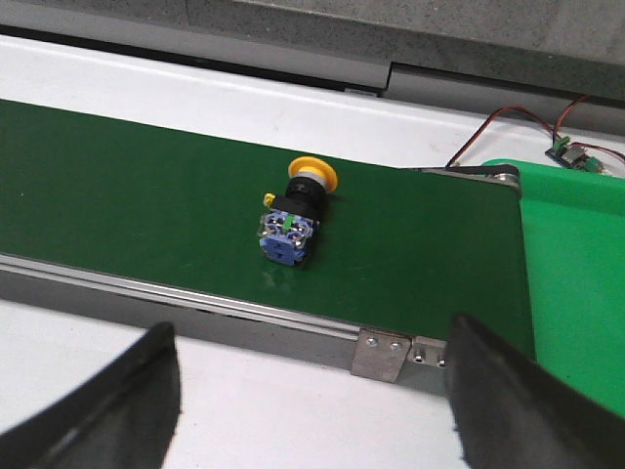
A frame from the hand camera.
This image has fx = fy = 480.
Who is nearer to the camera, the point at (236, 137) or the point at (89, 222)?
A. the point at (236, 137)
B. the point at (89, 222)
B. the point at (89, 222)

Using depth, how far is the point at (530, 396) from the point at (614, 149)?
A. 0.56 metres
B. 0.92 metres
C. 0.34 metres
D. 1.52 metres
A. 0.56 metres

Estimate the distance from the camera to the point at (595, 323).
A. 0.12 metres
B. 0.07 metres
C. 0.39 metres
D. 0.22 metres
C. 0.39 metres

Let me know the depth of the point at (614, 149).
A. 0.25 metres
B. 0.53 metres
B. 0.53 metres

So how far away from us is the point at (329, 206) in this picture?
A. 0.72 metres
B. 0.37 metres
B. 0.37 metres

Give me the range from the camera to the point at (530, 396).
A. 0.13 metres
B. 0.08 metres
B. 0.08 metres

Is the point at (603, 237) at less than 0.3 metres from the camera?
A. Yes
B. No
B. No

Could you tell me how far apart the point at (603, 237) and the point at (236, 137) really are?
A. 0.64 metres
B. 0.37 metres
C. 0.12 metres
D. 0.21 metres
B. 0.37 metres

